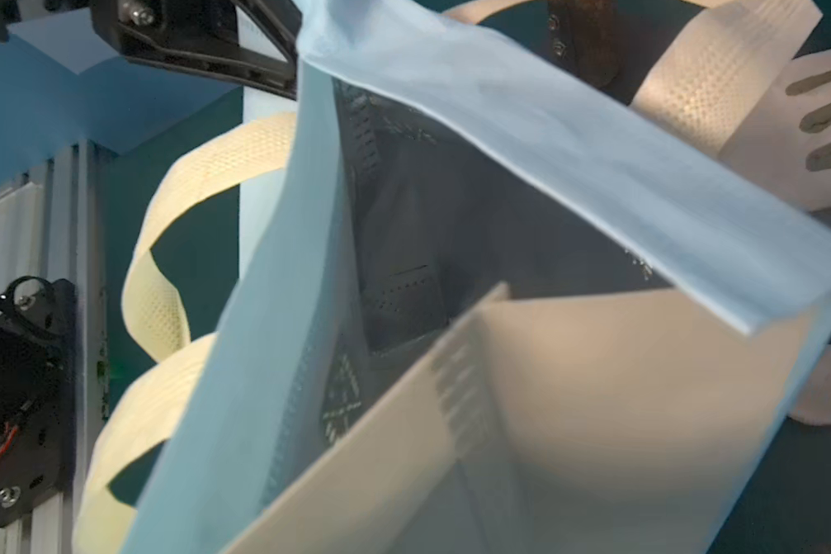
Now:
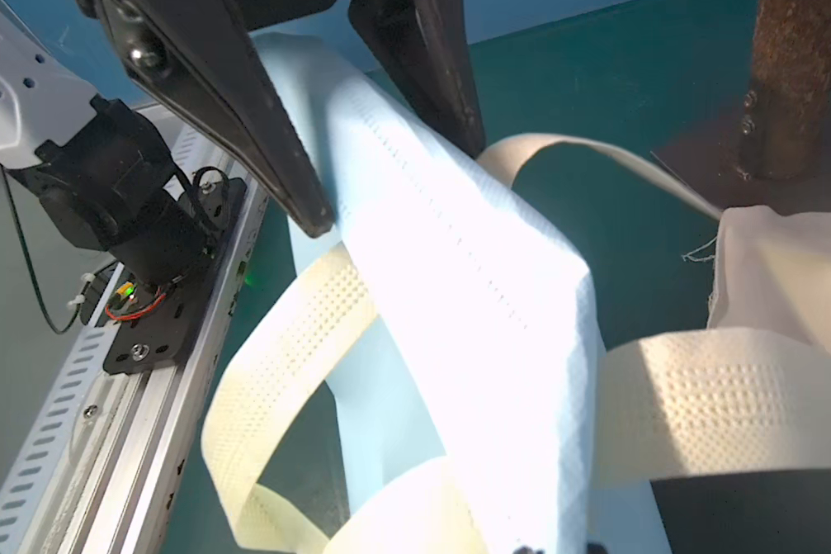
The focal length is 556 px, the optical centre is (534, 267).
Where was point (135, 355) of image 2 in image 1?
[5, 501]
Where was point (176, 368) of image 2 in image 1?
[61, 495]
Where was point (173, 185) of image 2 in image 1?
out of view
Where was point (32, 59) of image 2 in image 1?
out of view
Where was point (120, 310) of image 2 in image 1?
out of view
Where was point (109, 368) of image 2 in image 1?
out of view
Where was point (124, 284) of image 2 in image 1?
out of view
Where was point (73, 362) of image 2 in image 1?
out of view
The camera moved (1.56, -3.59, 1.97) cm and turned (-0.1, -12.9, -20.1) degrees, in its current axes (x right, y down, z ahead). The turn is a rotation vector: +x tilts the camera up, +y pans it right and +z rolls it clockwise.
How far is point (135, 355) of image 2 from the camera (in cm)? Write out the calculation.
Same point in image 1: (5, 501)
Lens distortion: small, but non-square pixels can throw off triangulation
Depth ≈ 44.7 cm
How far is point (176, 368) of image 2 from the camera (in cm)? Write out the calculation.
Same point in image 1: (61, 495)
Lens distortion: small, but non-square pixels can throw off triangulation
Depth ≈ 44.7 cm
